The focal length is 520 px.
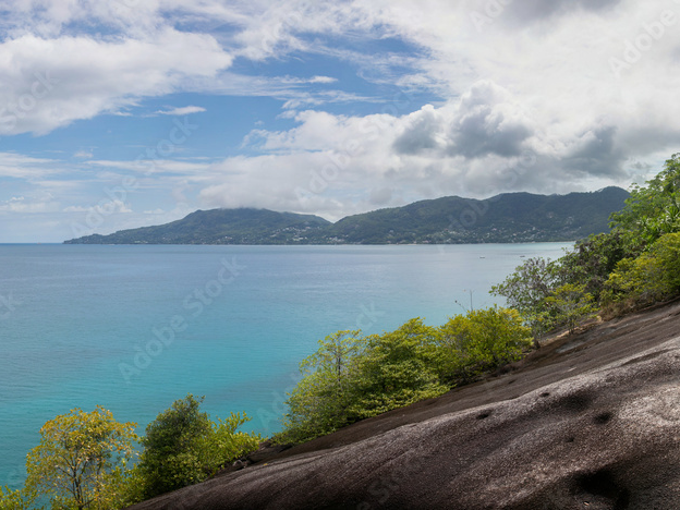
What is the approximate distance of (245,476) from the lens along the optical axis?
43.8 ft

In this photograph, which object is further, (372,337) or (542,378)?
(372,337)

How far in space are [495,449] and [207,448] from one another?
52.0ft

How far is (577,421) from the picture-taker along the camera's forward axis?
8105mm

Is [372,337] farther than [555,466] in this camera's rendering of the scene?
Yes

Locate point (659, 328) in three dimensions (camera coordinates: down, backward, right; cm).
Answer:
(225, -1440, 972)

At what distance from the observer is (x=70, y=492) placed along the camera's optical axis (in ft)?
73.2

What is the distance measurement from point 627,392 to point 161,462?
18446mm

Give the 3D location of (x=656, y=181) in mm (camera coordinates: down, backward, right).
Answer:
(-8070, -51894, 34624)

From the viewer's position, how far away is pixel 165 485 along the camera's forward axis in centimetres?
2097

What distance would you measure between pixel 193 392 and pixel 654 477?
46.6 metres

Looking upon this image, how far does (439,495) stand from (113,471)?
19.1 meters

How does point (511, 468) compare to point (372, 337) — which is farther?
point (372, 337)

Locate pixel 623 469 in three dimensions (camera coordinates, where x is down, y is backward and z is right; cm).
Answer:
(291, -649, 384)

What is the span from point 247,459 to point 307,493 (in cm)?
1203

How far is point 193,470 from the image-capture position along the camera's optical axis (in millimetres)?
20815

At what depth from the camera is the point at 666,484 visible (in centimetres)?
589

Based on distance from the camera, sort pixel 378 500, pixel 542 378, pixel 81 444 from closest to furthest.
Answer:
pixel 378 500
pixel 542 378
pixel 81 444

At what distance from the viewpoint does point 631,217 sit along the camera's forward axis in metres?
49.9

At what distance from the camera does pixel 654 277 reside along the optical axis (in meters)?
25.4

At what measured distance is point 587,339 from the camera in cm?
2083

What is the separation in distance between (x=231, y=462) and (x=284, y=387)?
1048 inches

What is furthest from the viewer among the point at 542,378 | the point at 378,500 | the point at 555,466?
the point at 542,378
